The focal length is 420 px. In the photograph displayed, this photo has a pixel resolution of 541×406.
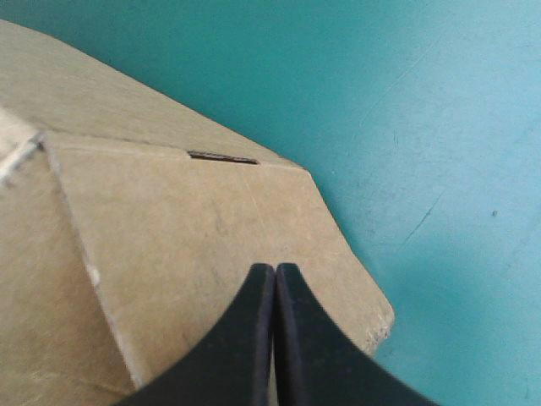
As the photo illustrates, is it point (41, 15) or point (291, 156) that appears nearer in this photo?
point (291, 156)

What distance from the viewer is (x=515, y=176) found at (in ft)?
0.842

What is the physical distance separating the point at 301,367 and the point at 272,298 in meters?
0.029

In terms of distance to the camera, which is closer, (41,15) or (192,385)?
(192,385)

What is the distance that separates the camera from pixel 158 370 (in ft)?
0.330

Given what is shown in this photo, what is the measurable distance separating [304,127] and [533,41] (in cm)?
15.5

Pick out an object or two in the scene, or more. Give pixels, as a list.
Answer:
- board (170, 228)
- point (275, 269)

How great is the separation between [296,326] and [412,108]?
0.235m

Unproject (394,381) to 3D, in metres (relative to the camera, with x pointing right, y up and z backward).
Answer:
(0.020, -0.031, -0.067)

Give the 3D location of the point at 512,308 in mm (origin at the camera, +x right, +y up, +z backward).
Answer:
(141, -73, -245)

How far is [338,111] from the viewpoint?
30.4 cm

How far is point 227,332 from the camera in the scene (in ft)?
0.268

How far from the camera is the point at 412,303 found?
0.867 ft

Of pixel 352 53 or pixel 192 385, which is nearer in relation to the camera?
pixel 192 385

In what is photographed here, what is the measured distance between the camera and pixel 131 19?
38.5 centimetres

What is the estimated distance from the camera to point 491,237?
255mm

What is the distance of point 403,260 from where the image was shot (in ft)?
0.887

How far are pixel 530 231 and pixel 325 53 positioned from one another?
18.0 cm
